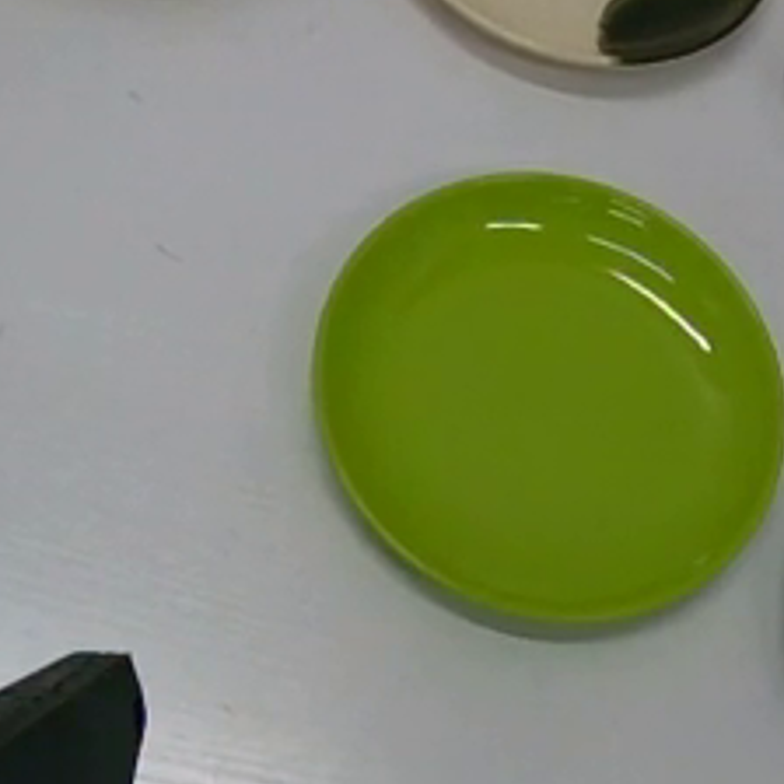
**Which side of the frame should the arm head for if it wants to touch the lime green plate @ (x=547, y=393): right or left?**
Right

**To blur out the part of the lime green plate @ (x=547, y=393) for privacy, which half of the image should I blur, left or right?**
Right

